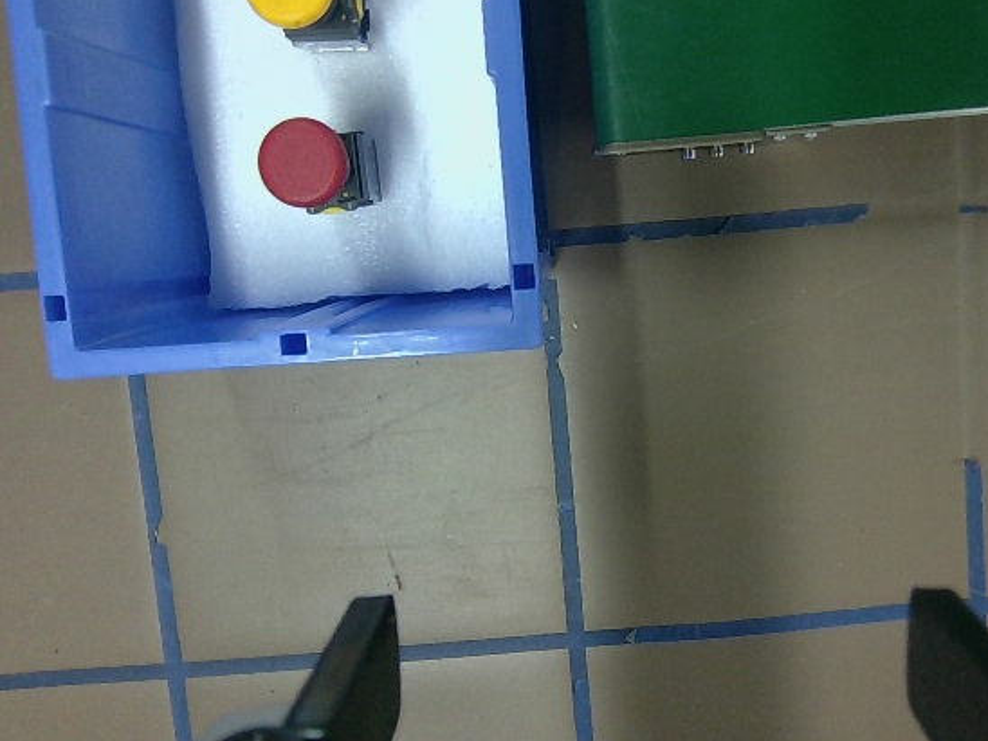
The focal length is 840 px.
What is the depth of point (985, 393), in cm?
48.9
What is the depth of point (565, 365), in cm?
48.4
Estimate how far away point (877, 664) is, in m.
0.506
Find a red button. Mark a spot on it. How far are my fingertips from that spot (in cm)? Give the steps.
Where the fingertips would meet: pixel (646, 615), depth ≈ 16.0 cm
Red button: pixel (301, 159), depth ≈ 36.0 cm
Forward = object depth - fingertip depth = 36.0 - 16.0 = 20.0 cm
Right of the fingertips ≈ -13.3 cm
Down from the fingertips ≈ -12.4 cm
Total distance = √(forward² + right² + down²) = √(20.0² + (-13.3)² + (-12.4)²) = 27.0 cm
